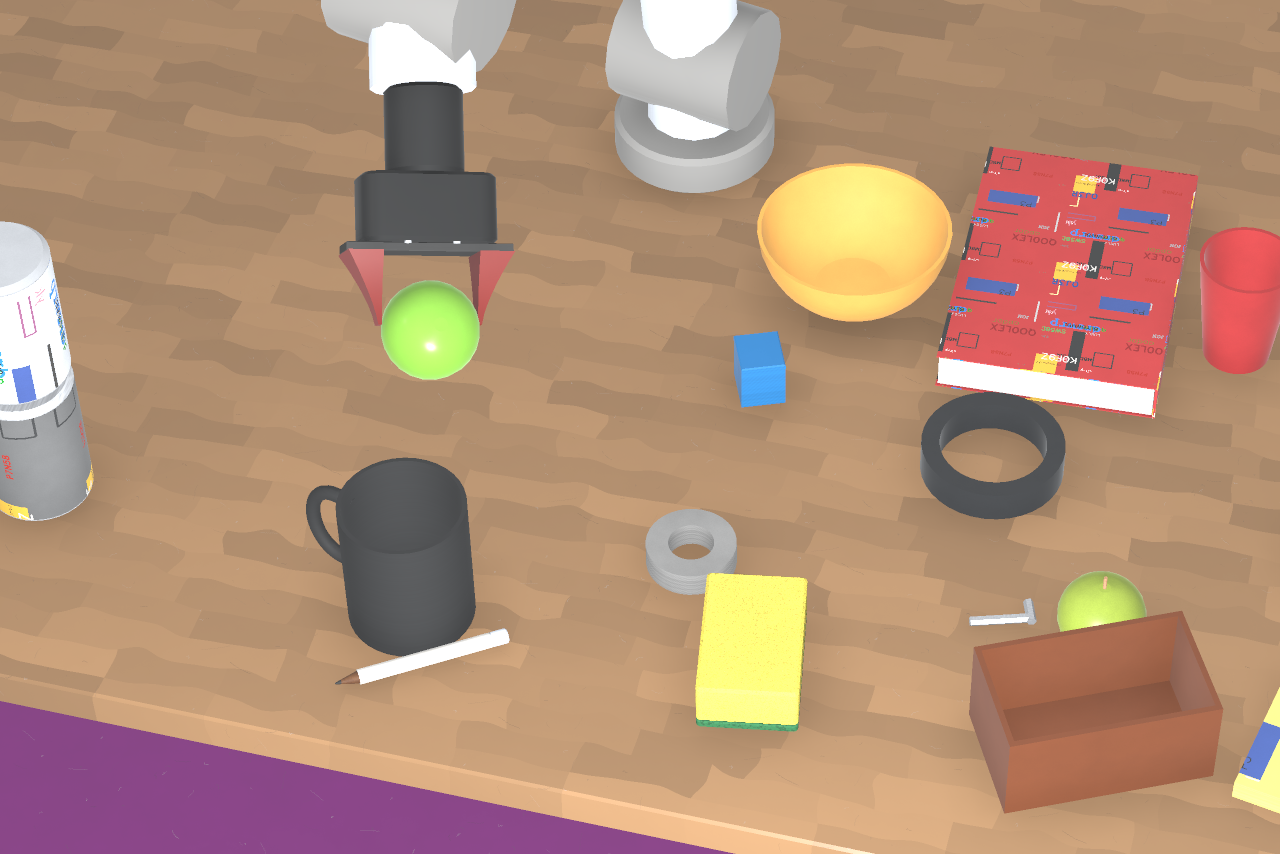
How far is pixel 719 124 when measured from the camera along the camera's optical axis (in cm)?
265.7

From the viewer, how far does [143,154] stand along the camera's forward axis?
274.1 cm

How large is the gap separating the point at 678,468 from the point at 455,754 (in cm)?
29.8

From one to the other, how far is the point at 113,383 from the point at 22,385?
0.619 feet

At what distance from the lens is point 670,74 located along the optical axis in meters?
2.63

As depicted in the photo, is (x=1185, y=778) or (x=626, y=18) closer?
(x=1185, y=778)

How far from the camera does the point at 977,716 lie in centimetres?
230.4

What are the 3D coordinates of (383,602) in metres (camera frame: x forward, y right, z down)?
(2.338, -0.172, 0.117)

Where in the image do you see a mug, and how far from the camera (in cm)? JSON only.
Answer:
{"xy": [405, 582], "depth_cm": 232.1}

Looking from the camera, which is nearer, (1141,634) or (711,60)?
(1141,634)

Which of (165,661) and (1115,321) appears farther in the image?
(1115,321)

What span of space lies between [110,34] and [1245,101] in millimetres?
915

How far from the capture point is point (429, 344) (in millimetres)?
2346

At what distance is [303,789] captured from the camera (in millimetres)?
3257

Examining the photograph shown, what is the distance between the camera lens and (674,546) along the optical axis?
7.993ft

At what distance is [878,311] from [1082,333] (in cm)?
14.9

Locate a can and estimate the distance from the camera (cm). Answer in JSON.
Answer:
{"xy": [44, 456], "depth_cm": 242.3}

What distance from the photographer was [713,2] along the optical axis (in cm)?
258.5

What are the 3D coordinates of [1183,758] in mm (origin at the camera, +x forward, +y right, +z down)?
(2269, 353, 215)
